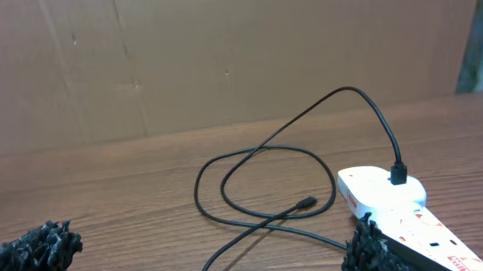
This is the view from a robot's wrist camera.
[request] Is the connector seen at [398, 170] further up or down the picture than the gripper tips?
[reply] Up.
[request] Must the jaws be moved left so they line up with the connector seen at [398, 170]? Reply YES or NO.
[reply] NO.
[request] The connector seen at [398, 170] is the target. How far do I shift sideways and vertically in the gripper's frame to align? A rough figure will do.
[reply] 18 centimetres right, 8 centimetres down.
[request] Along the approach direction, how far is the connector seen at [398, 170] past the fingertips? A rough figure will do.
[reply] 17 centimetres.
